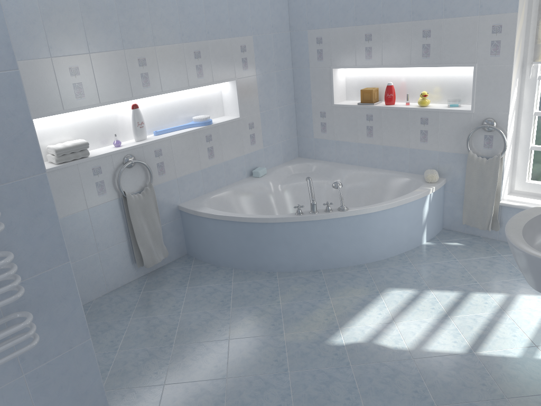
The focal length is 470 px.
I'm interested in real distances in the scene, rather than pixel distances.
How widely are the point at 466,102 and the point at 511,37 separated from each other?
24.5 inches

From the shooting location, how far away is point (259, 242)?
3464 mm

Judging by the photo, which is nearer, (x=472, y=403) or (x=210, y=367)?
(x=472, y=403)

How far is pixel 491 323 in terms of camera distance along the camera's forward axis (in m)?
2.72

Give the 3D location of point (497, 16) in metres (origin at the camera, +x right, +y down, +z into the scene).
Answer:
(1.55, -1.27, 3.19)

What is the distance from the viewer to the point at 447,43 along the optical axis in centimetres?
347

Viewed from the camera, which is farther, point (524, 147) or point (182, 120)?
point (182, 120)

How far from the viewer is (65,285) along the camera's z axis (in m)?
1.68

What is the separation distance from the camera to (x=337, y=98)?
14.2ft

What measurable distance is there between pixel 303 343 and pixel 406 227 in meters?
1.37

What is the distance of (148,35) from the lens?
3.33 m

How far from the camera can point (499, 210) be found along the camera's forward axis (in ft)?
11.8

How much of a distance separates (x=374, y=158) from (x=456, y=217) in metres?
0.86

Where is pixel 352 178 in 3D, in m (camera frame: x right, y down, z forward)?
(0.73, -0.22, 4.22)

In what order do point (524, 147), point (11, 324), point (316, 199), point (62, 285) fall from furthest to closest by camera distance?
point (316, 199) → point (524, 147) → point (62, 285) → point (11, 324)

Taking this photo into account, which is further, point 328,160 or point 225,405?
point 328,160

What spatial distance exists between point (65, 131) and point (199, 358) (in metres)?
1.78

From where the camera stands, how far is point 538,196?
3.58 metres

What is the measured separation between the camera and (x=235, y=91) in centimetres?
404

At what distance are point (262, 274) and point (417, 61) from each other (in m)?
2.05

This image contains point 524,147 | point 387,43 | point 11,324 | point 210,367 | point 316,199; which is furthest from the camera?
point 316,199

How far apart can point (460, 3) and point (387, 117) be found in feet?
3.34

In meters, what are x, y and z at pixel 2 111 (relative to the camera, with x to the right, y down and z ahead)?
(-0.82, -0.28, 1.44)
